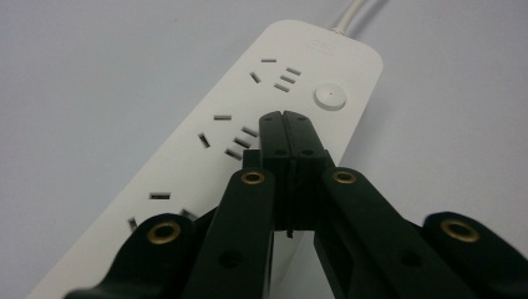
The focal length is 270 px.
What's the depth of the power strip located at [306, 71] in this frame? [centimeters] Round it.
About 14 centimeters.
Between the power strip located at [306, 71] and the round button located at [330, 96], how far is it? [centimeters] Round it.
They're about 2 centimeters apart.
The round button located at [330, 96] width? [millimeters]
Around 14 millimeters, I'd say.
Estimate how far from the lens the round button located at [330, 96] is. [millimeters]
About 127 millimeters.
